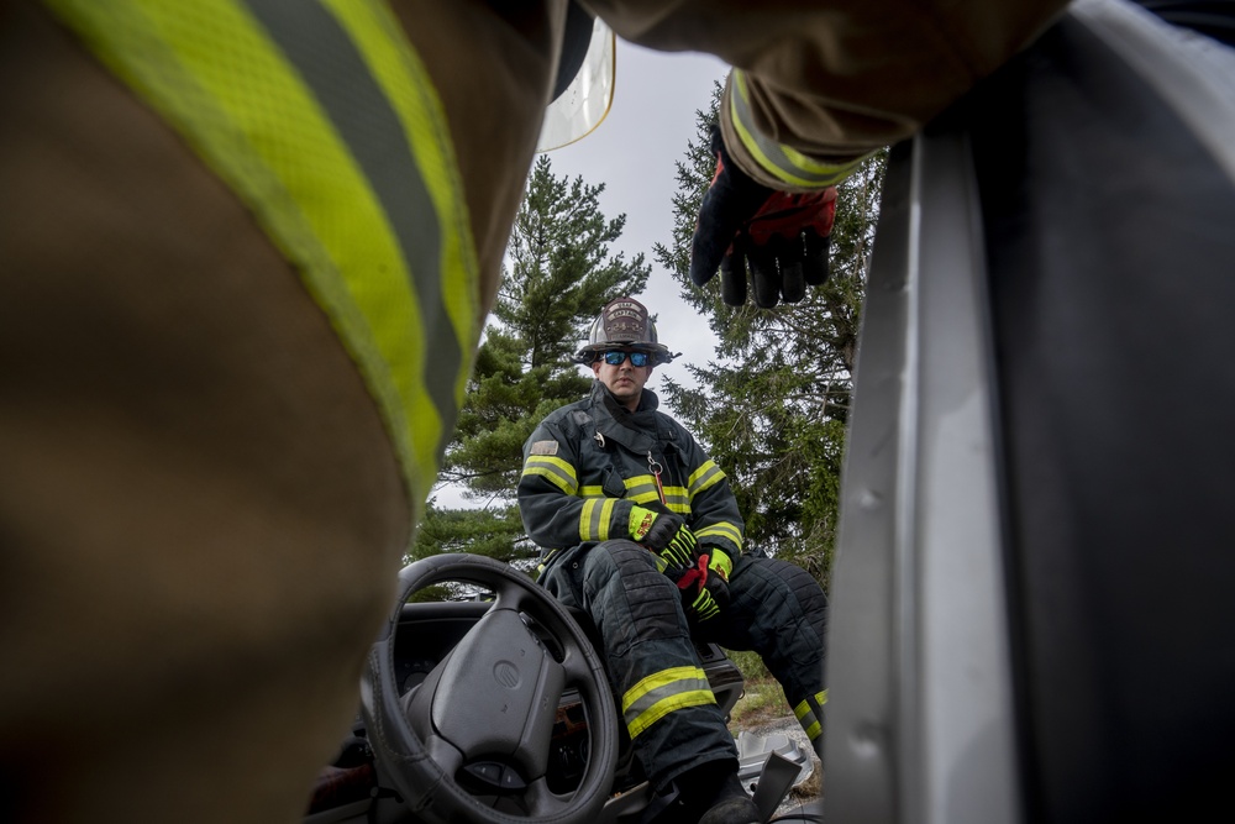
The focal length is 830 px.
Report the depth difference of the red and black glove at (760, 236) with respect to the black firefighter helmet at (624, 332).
-153.5 centimetres
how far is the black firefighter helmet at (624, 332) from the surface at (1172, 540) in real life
203.8 centimetres
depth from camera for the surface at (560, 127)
86.9 centimetres
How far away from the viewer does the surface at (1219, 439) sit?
50.2 centimetres
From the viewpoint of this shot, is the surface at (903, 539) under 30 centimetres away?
no
